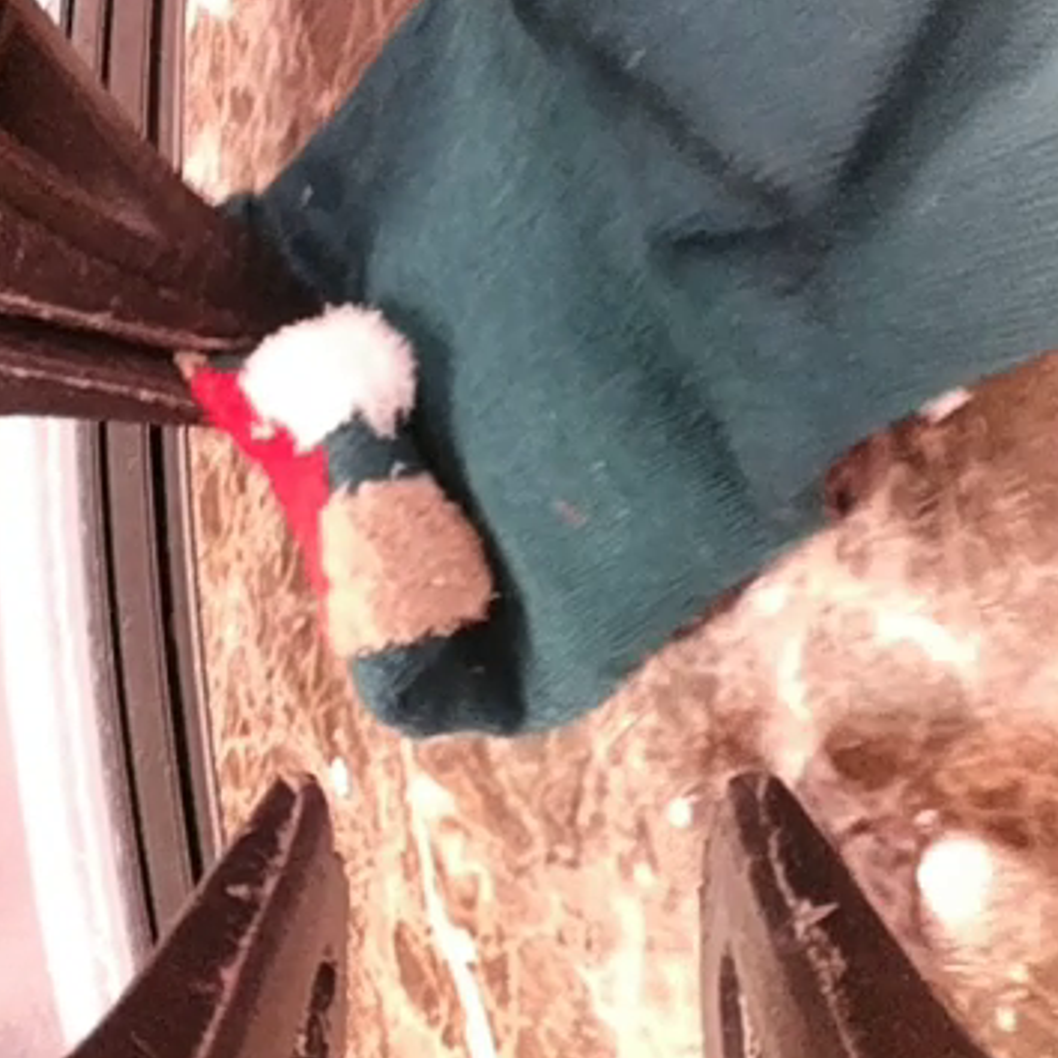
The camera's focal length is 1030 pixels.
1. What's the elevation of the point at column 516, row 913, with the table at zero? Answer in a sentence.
Its height is 0.0 centimetres.
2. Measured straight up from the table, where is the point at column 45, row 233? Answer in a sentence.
It's 4.9 centimetres up.
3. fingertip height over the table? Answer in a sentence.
The drop is 2.6 centimetres.
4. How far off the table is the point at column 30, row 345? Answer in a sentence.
It's 4.7 centimetres up.
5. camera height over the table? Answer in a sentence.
The camera is at 8.3 centimetres.
